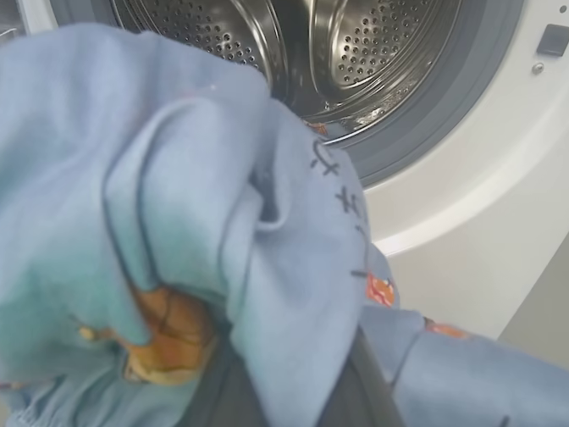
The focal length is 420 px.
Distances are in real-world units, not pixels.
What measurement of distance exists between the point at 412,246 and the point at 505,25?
0.204 metres

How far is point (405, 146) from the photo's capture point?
1.110 ft

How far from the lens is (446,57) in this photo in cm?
31.1

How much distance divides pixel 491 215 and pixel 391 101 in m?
0.138

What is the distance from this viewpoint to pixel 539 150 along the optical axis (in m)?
0.324

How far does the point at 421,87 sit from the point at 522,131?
90 millimetres

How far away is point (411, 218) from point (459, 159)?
70 mm

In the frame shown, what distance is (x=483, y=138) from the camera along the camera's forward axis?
0.332 metres

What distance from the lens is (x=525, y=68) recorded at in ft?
0.967

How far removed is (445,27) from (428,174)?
12.2 centimetres

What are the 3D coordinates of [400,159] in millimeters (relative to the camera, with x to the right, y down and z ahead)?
(100, -46, 346)

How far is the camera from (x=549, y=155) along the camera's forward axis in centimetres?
32.4

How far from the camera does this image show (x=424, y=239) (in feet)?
1.252

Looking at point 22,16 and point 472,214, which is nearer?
point 22,16

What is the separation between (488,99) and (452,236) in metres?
0.131

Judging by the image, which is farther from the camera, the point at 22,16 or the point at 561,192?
the point at 561,192

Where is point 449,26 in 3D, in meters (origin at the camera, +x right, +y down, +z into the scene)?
(0.129, -0.145, 0.303)

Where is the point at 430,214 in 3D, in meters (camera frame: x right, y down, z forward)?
(0.136, 0.002, 0.377)

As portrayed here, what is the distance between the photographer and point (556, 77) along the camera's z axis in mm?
296

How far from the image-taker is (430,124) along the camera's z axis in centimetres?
32.6
